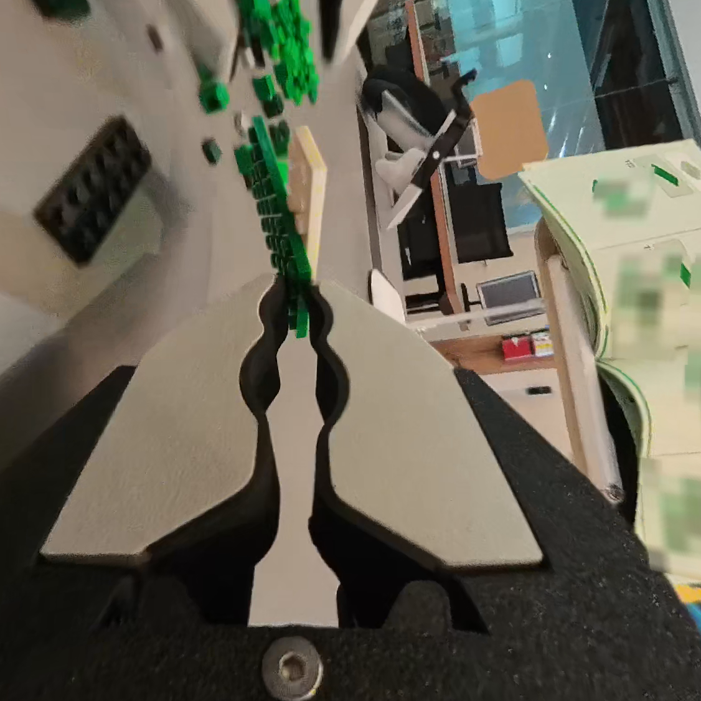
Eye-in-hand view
If I'm looking through this camera, how far away is pixel (198, 384) (centimetres)? A rough figure will do.
~9 cm.

Of the two, pixel (511, 536) and pixel (228, 302), which one is farther back?
Pixel (228, 302).

How much distance separates the camera from pixel (368, 154) (centimetres)? A rough figure will do.
~54 cm.

Tell me the distance from the viewpoint to pixel (497, 607). I need it in centimetres. A rough figure will do.
~6 cm.

Depth to pixel (674, 693), please. I need it in centimetres. A rough figure will do.
~6 cm.

